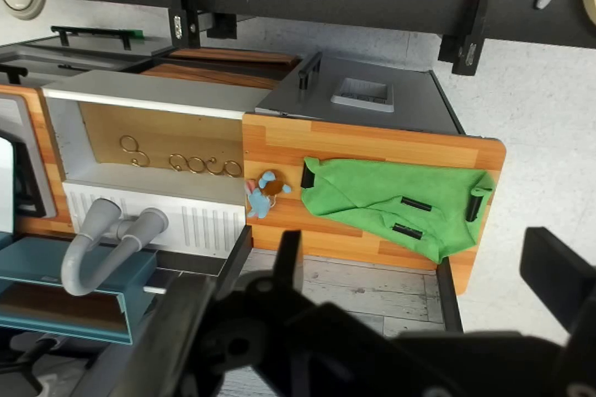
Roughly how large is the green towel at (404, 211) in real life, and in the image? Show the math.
True span ~ 27.9 cm
Endpoints: (304, 203), (481, 218)
Span in pixels = sqrt((481 - 304)**2 + (218 - 203)**2) = 178 px
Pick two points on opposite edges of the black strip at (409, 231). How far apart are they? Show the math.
True span ~ 4.7 cm
Endpoints: (393, 226), (421, 236)
Span in pixels = sqrt((421 - 393)**2 + (236 - 226)**2) = 30 px
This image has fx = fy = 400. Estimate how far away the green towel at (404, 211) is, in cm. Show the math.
Distance = focal length * true span / span in pixels = 400 * 27.9 / 178 = 62.7 cm
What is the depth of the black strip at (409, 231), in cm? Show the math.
Distance = focal length * true span / span in pixels = 400 * 4.7 / 30 = 62.7 cm
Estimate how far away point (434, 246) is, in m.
0.633
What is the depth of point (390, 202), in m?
0.646
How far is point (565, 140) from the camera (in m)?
1.107
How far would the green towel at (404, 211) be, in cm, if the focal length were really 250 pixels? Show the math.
Distance = focal length * true span / span in pixels = 250 * 27.9 / 178 = 39.2 cm
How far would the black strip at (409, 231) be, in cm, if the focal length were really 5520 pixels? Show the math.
Distance = focal length * true span / span in pixels = 5520 * 4.7 / 30 = 864.8 cm
